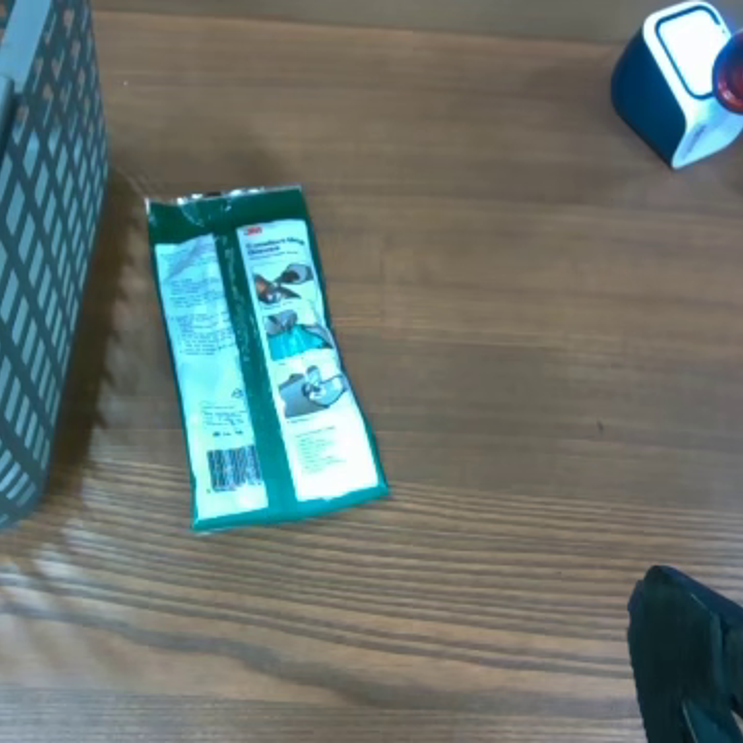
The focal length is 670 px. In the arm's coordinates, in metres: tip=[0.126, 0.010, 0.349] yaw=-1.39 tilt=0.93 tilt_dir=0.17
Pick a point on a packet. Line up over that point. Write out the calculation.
Packet: pixel (277, 434)
Spot straight below the gripper: (264, 690)
Offset right in the image ≈ 0.005 m
Offset up in the image ≈ 0.168 m
Image right, in the arm's axes = (cos(yaw), sin(yaw)) = (cos(-1.39), sin(-1.39)) = (0.180, -0.984)
Image up, in the arm's axes = (-sin(yaw), cos(yaw)) = (0.984, 0.180)
Move = offset right × image right + offset up × image up = 0.005 × (0.180, -0.984) + 0.168 × (0.984, 0.180) = (0.166, 0.025) m
New position = tip + move = (0.126, 0.010) + (0.166, 0.025) = (0.292, 0.035) m
Distance to move = √(0.166² + 0.025²) = 0.168 m
Lined up before moving (within 0.02 m)? 0.168 ≥ 0.02, so no
